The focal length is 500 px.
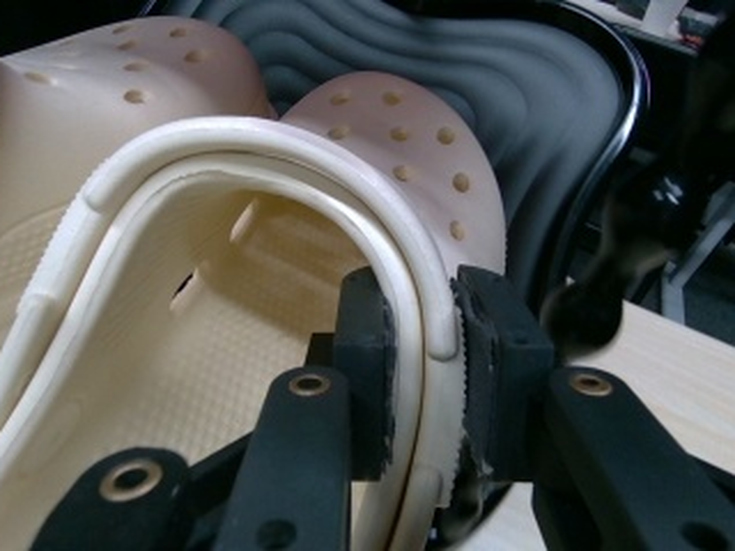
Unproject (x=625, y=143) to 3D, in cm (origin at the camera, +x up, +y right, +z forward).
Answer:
(6.5, 12.8, 24.3)

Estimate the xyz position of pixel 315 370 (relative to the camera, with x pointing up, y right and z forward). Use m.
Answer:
(-0.014, -0.008, 0.073)

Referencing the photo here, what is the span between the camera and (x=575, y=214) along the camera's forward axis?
23.1 cm

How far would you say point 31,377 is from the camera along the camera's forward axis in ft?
0.311

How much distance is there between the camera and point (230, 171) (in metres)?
0.094

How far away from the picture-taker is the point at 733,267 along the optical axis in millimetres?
1908

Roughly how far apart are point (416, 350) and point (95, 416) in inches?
3.31

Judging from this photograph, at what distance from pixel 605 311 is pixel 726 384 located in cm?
41.2

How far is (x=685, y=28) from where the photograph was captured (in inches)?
46.81

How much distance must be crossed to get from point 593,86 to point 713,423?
0.285 metres

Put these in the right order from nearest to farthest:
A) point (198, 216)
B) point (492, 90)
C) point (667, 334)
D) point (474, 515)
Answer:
point (198, 216) < point (474, 515) < point (492, 90) < point (667, 334)

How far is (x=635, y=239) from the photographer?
0.300ft

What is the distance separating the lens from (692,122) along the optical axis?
0.081 m

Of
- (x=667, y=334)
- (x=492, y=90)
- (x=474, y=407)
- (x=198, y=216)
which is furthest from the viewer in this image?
(x=667, y=334)

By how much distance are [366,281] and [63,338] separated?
2.30 inches

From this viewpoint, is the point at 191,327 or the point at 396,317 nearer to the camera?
the point at 396,317

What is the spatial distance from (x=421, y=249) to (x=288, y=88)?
0.227 m

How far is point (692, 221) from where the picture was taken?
0.087m

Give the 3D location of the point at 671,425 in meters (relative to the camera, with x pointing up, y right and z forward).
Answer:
(-0.112, 0.227, 0.365)

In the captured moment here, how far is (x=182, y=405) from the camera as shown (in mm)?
160

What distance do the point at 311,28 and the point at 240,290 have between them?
183 millimetres

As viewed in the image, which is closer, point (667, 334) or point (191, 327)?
point (191, 327)

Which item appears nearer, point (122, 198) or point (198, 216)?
point (122, 198)
